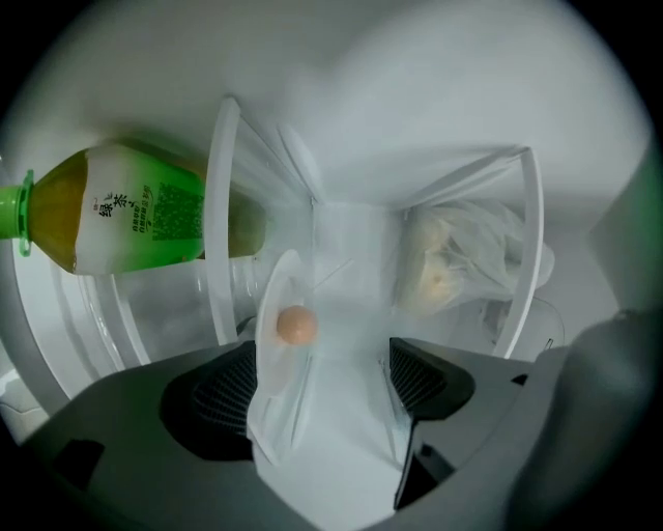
> Okay, how far behind point column 222, row 178 does point column 283, row 404 sit? Tell me briefly.
Estimated 17.4 centimeters.
> Where along the depth axis is point column 374, row 132, counting from the camera? Answer in a sentence.
It's 9.1 centimeters away.
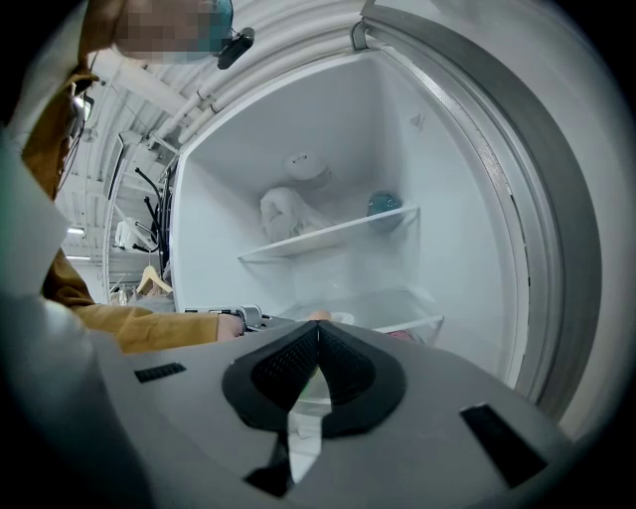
> Okay, how far behind point column 446, row 246 does the white bag at pixel column 284, row 209 sit? Tell me briefly.
Estimated 23.4 centimeters.
> Where along the depth axis is point column 293, row 191, counting from the camera? Answer in a sentence.
It's 42.5 centimeters away.
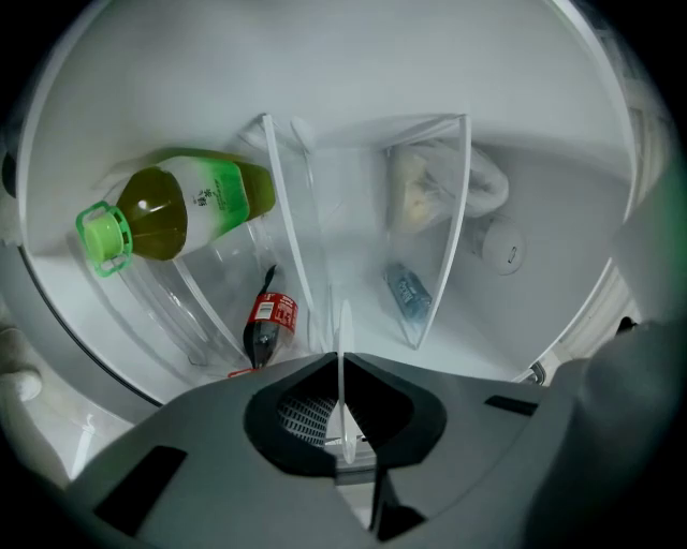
> Okay, how far behind the small cola bottle at pixel column 264, row 327 does point column 434, row 239 sit? Tell me briefly.
Estimated 18.3 centimeters.
> Where along the depth axis is point column 283, row 134, counting from the camera? Answer in a sentence.
It's 17.9 centimeters away.
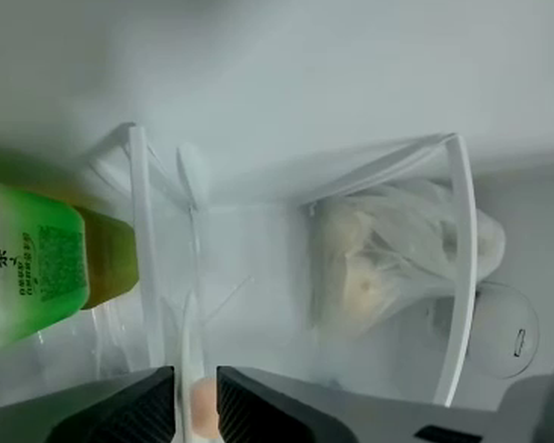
> Okay, how far behind the crumpled translucent bag at pixel column 388, row 256 does point column 314, row 375 sit? Tell me briefly.
Estimated 8.3 centimeters.
> Where along the depth axis is point column 267, row 309, counting from the camera? Answer in a sentence.
It's 38.8 centimeters away.
